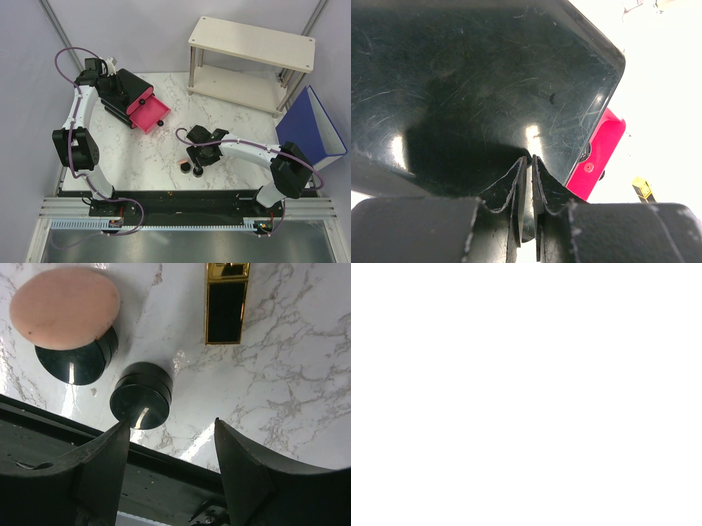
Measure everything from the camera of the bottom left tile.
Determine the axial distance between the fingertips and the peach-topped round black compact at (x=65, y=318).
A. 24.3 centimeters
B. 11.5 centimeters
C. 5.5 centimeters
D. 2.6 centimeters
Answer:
D
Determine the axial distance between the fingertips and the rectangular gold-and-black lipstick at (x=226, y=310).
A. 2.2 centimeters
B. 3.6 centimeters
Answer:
B
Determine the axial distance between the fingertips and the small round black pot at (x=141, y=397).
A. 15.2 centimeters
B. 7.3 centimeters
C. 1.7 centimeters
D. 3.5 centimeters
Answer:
C
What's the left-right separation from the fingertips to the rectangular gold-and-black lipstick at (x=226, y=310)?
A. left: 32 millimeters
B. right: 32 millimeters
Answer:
B
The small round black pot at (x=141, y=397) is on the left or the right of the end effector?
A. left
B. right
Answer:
A
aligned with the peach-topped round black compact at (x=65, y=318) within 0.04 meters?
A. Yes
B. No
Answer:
B
